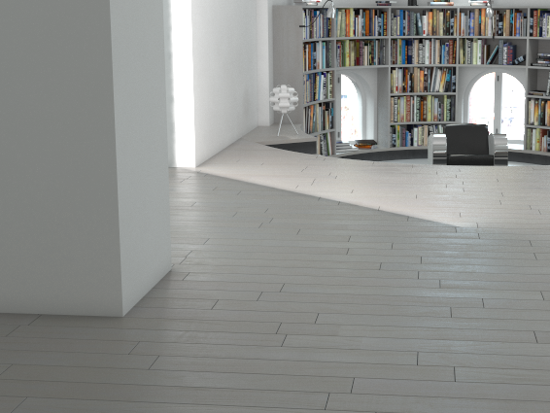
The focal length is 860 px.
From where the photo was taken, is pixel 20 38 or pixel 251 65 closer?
pixel 20 38

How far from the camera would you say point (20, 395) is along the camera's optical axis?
314cm

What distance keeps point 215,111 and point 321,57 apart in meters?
2.98

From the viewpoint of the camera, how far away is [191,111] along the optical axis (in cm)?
724

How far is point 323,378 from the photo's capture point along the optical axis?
3175mm

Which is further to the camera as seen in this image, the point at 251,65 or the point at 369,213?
the point at 251,65

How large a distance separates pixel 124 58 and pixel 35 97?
403mm

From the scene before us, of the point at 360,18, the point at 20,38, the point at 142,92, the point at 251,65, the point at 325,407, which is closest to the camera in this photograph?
the point at 325,407

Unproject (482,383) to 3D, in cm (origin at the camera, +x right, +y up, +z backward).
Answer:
(74, -63, -308)

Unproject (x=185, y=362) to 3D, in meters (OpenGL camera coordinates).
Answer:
(-0.33, -0.59, -3.36)

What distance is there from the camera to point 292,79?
9928mm

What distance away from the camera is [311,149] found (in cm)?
894

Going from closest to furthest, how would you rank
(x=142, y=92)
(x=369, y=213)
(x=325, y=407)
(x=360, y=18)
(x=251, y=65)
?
1. (x=325, y=407)
2. (x=142, y=92)
3. (x=369, y=213)
4. (x=251, y=65)
5. (x=360, y=18)

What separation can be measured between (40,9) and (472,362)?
2254 mm

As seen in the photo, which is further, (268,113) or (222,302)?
(268,113)

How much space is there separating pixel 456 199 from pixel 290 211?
1194mm

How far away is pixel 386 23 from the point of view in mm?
11104

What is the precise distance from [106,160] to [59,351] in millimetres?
795

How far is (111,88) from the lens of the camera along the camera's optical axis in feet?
12.0

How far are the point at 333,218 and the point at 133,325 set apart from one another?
2047mm

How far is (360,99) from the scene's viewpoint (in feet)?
68.8

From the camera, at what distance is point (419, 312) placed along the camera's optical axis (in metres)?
3.81

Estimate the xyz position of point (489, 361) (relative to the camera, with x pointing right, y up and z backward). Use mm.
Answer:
(814, -591, -3263)
